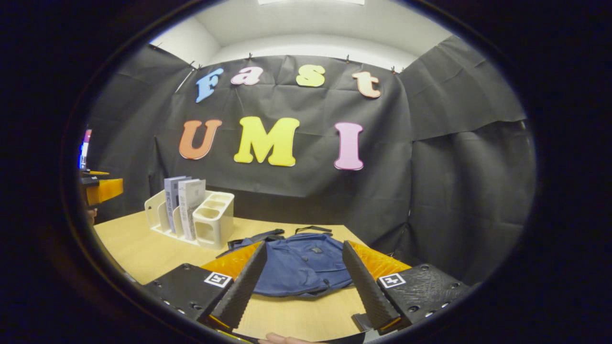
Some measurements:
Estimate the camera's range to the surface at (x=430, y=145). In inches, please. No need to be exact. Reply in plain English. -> About 23 inches from the camera.
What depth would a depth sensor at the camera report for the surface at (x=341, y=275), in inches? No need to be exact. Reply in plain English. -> It's about 13 inches away.
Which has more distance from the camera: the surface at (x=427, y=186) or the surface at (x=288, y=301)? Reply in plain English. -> The surface at (x=427, y=186), I'd say.
